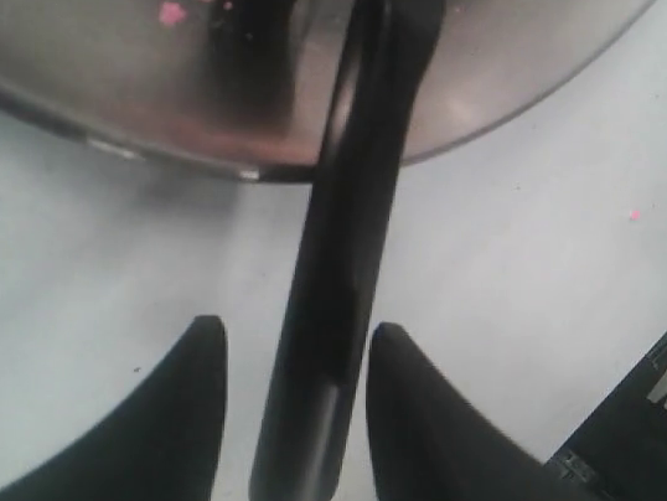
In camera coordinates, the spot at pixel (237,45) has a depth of 4.2 in.
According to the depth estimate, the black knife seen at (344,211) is 4.1 in from the camera.
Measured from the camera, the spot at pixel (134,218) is 4.7 in away.
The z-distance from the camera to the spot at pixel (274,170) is 4.5 in.
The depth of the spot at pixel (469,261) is 8.6 in.
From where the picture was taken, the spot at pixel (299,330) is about 4.3 in away.
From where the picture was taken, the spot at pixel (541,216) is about 9.4 in away.
